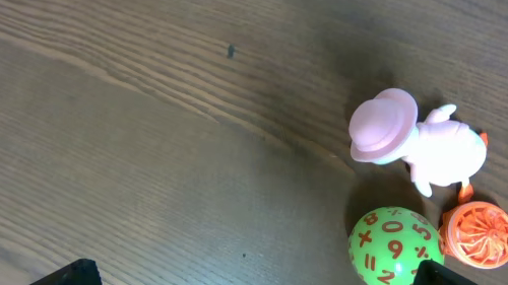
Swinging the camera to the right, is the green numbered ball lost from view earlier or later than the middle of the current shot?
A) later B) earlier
A
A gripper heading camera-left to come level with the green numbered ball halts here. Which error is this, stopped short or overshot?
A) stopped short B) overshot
B
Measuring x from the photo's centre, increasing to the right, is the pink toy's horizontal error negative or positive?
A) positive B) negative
A
